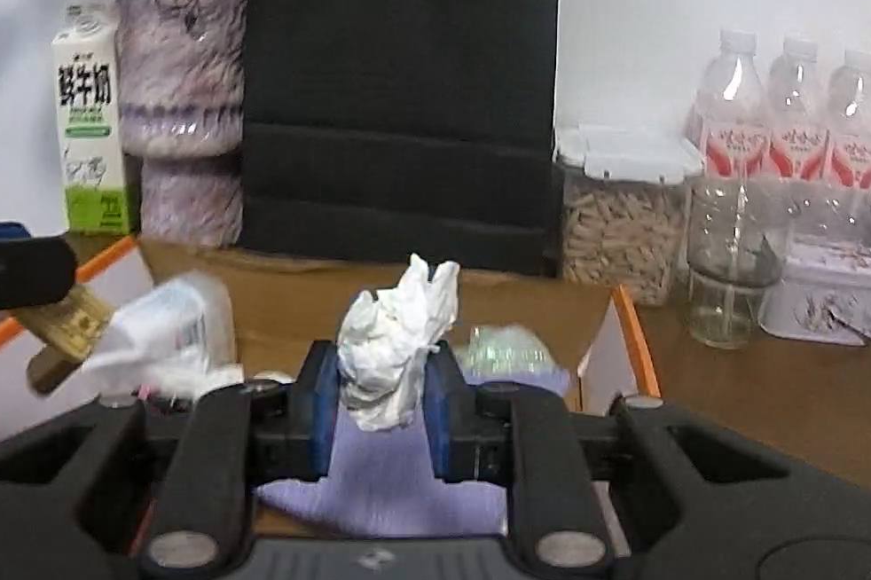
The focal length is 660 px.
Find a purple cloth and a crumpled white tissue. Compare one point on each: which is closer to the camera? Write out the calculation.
Purple cloth: at (379, 492), depth ≈ 23.0 cm
Crumpled white tissue: at (401, 324), depth ≈ 13.9 cm
Compare the depths: 13.9 < 23.0
Closer: crumpled white tissue
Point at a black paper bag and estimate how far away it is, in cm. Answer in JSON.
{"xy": [405, 75], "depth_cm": 49.8}
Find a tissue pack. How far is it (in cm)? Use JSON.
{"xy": [175, 324], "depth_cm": 35.3}
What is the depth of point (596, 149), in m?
0.492
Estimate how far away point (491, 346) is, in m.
0.349
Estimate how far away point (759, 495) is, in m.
0.059
